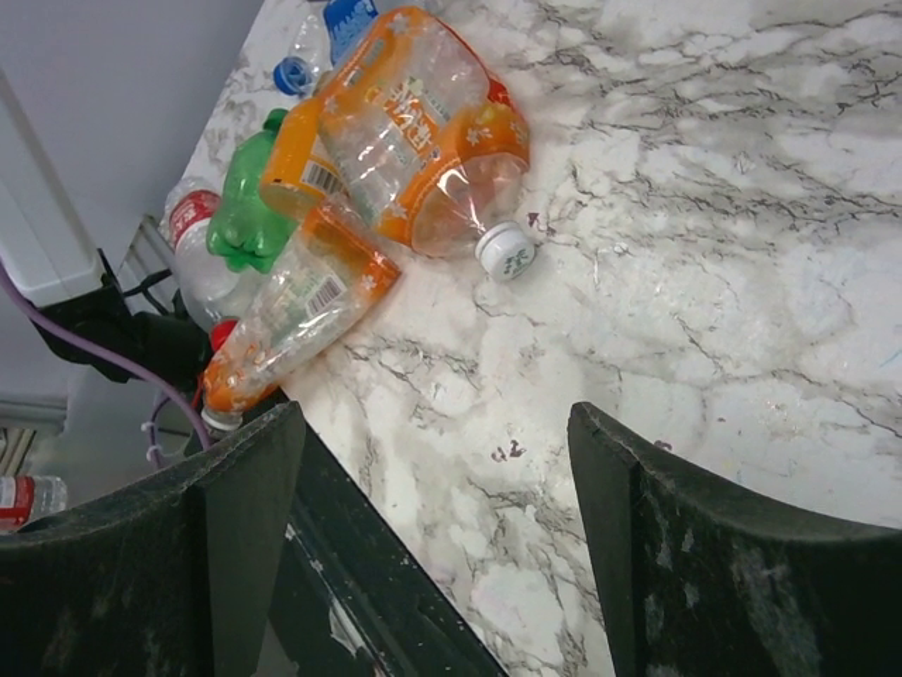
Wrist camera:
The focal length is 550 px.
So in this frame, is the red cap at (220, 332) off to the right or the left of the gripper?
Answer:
Left
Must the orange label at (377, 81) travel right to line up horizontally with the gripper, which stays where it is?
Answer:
Yes
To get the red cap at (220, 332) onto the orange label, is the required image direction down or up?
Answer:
Up
